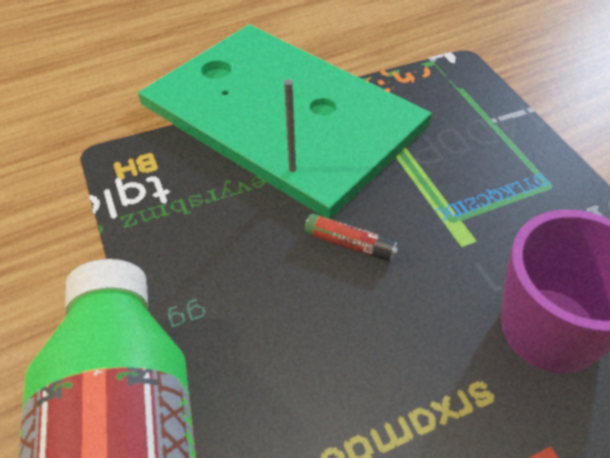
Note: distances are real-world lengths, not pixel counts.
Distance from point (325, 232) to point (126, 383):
0.12m
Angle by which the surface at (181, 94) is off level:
0 deg
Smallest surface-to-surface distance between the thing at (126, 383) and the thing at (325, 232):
0.08m
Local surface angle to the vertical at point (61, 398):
74 deg
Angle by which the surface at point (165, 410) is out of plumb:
37 deg
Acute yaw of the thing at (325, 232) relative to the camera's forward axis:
65 deg
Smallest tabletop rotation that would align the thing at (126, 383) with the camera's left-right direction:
77 deg
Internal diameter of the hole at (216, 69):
0.02m
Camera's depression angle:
50 deg
